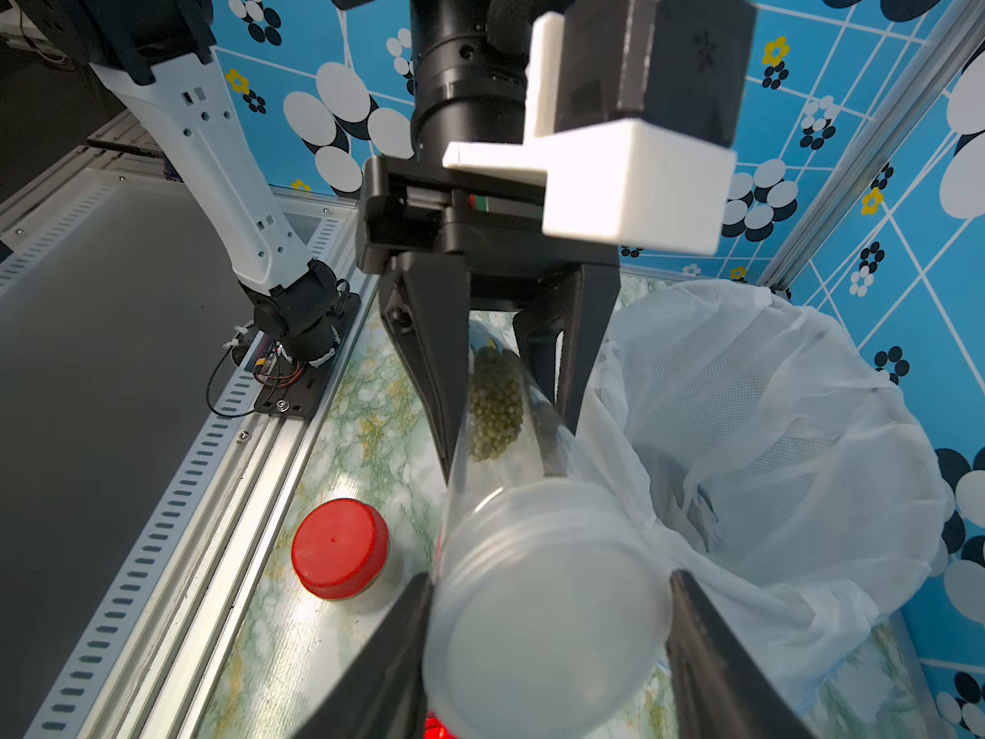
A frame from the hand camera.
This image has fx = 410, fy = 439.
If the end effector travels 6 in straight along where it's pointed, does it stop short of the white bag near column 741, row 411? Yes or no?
Yes.
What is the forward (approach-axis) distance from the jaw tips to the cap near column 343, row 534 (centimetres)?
Estimated 18.8 cm.
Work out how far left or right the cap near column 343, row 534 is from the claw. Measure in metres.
Just about 0.167 m left.
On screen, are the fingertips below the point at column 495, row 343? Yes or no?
Yes.
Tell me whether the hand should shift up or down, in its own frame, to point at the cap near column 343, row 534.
In the end effector's frame, pointing straight at the cap near column 343, row 534 requires the gripper to move down.
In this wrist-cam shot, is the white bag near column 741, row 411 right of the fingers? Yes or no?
Yes.
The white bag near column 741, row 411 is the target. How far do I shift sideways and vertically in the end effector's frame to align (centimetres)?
The gripper should go 19.8 cm right and 13.4 cm down.
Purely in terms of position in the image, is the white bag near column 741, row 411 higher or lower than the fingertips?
The white bag near column 741, row 411 is higher in the image.
